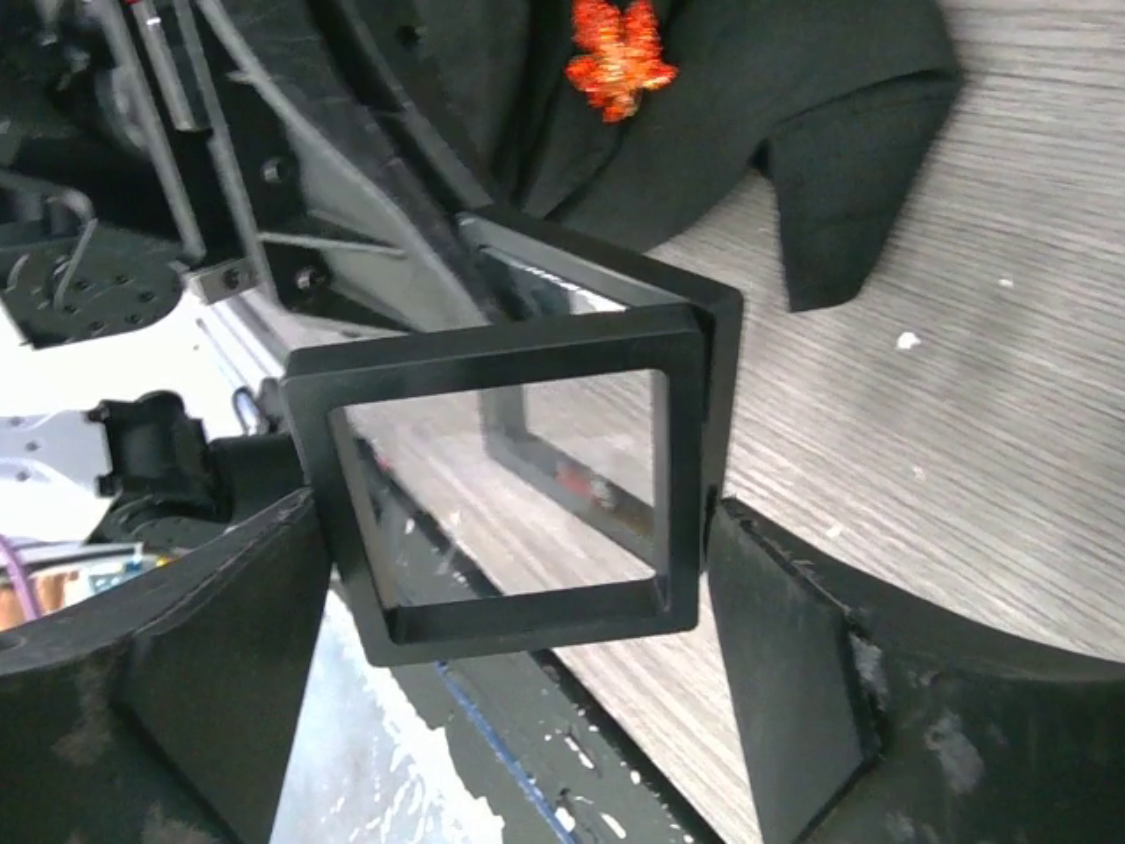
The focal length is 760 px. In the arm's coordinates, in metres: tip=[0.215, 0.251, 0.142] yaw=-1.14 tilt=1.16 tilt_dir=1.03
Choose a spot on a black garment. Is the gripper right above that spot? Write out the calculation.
Black garment: pixel (827, 90)
Going straight down, the gripper lands at: (862, 476)
Offset right in the picture ~ 0.007 m (measured parallel to the ground, though from here the point appears left of the landing spot)
Offset up in the picture ~ 0.104 m
Picture right, in the arm's axes = (cos(yaw), sin(yaw)) = (cos(-1.14), sin(-1.14)) = (0.418, -0.909)
Picture up, in the arm's axes = (-sin(yaw), cos(yaw)) = (0.909, 0.418)
Move = offset right * picture right + offset up * picture up = 0.007 * (0.418, -0.909) + 0.104 * (0.909, 0.418) = (0.097, 0.037) m
New position = tip + move = (0.215, 0.251) + (0.097, 0.037) = (0.312, 0.288) m
Length of the move = sqrt(0.097**2 + 0.037**2) = 0.104 m
Lined up (within 0.02 m)? 0.104 >= 0.02, so no
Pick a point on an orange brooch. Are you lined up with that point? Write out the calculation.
Orange brooch: pixel (624, 53)
Going straight down, the gripper lands at: (862, 476)
Offset right in the picture ~ -0.078 m
Offset up in the picture ~ 0.148 m
Picture right, in the arm's axes = (cos(yaw), sin(yaw)) = (cos(-1.14), sin(-1.14)) = (0.418, -0.909)
Picture up, in the arm's axes = (-sin(yaw), cos(yaw)) = (0.909, 0.418)
Move = offset right * picture right + offset up * picture up = -0.078 * (0.418, -0.909) + 0.148 * (0.909, 0.418) = (0.102, 0.133) m
New position = tip + move = (0.215, 0.251) + (0.102, 0.133) = (0.317, 0.384) m
Length of the move = sqrt(0.102**2 + 0.133**2) = 0.168 m
Lined up (within 0.02 m)? 0.168 >= 0.02, so no
